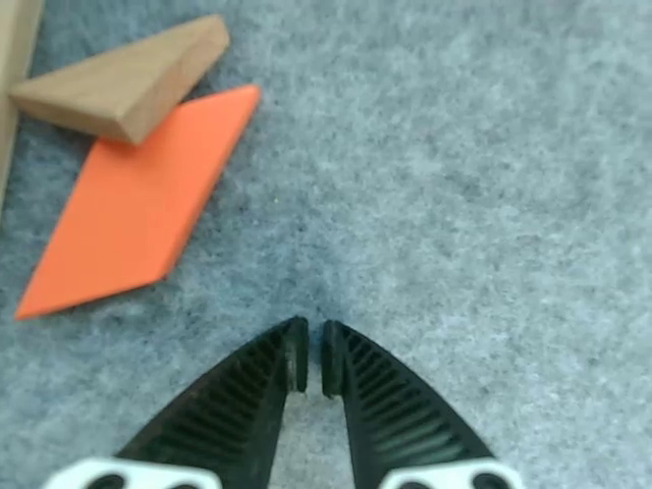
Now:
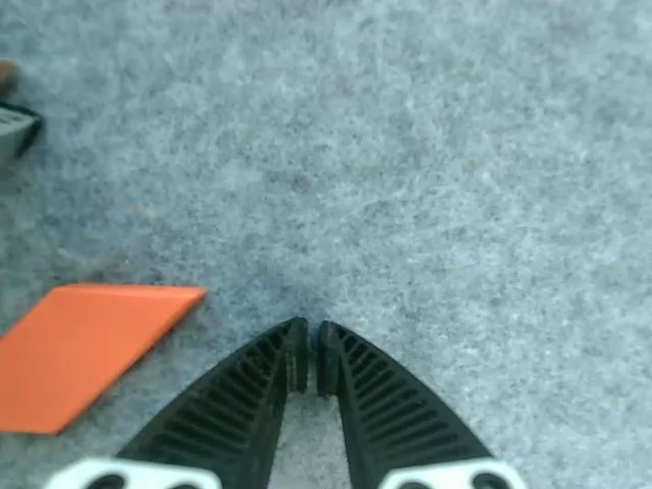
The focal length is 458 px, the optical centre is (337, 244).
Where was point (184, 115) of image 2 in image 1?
[394, 82]
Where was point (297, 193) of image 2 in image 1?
[465, 198]
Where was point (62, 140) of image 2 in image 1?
[267, 56]
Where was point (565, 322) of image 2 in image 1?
[640, 400]
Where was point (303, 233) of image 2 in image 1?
[453, 238]
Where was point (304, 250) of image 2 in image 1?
[448, 253]
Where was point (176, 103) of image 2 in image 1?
[391, 67]
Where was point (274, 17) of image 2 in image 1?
[517, 23]
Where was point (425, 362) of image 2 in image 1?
[509, 392]
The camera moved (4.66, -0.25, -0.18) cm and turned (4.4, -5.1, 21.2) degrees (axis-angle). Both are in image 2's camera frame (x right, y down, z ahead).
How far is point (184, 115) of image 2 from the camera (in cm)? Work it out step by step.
In image 1: (394, 82)
Lens distortion: small
Corrected for the turn = (394, 82) rotated by (-4.4, 5.1, -21.2) degrees = (378, 102)
Disparity in x = 378 - 184 = 194 px
Pixels from centre = 378 - 337 = 41 px
Depth = (focal length · move right - pixels from centre · move ahead) / disparity = (458 · 4.66 - 41 · (-0.18)) / 194 = (2134.28 - (-7.38)) / 194 = 2141.66 / 194 = 11.0 cm
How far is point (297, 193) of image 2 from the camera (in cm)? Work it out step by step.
In image 1: (465, 198)
Lens distortion: small
Corrected for the turn = (465, 198) rotated by (-4.4, 5.1, -21.2) degrees = (488, 180)
Disparity in x = 488 - 297 = 191 px
Pixels from centre = 488 - 337 = 151 px
Depth = (focal length · move right - pixels from centre · move ahead) / disparity = (458 · 4.66 - 151 · (-0.18)) / 191 = (2134.28 - (-27.18)) / 191 = 2161.46 / 191 = 11.3 cm
